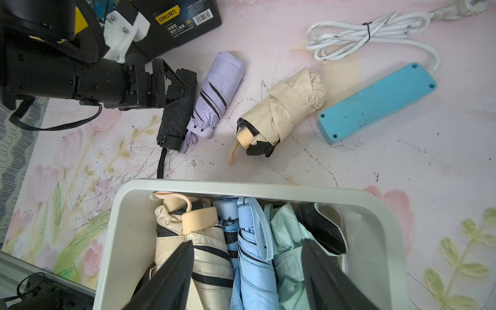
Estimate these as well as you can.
**Question:** For a straight-on approach to the beige umbrella near (286, 107), what lateral and vertical repositioning does the gripper need first? Answer in centimeters. Leave out the unit. Use signs: + is left and up.
**Answer:** -6.2, 2.5

**Question:** What's the forward offset of the beige umbrella near (286, 107) from the fingertips along the tool axis? Answer in centimeters. Leave out the unit.
**Answer:** 20.8

**Question:** quick check: the blue power strip near (376, 101) left or right of the tool tip
**Answer:** right

**Question:** distance from fingertips to the storage box near (241, 188)? Answer in centimeters. Leave out the unit.
**Answer:** 7.9

**Question:** What is the vertical displacement of the blue power strip near (376, 101) from the gripper axis in the gripper's own frame? Answer in centimeters. Leave out the unit. Positive means up.
**Answer:** 3.4

**Question:** By how much should the gripper move forward to bring its tips level with the blue power strip near (376, 101)? Answer in centimeters. Leave out the unit.
**Answer:** 20.4

